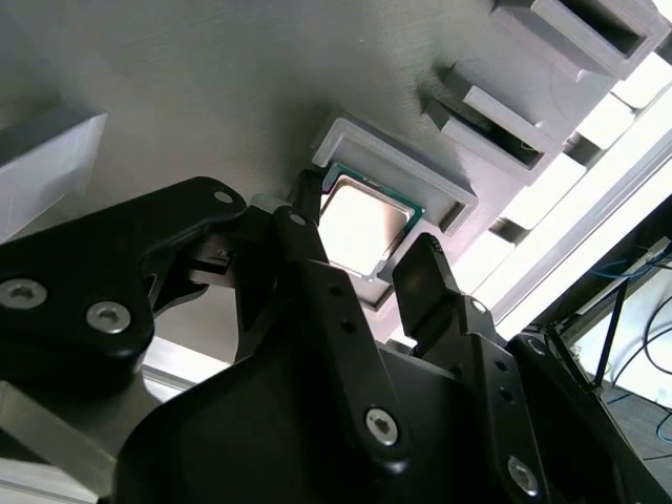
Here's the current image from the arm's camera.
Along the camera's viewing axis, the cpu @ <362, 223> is 14.7 cm out.
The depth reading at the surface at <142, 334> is 6.6 cm.
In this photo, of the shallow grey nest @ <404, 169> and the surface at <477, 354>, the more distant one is the shallow grey nest @ <404, 169>.
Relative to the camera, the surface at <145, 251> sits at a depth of 8.1 cm.
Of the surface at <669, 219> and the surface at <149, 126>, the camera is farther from the surface at <669, 219>.
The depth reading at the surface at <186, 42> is 12.8 cm.
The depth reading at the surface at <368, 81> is 13.4 cm.
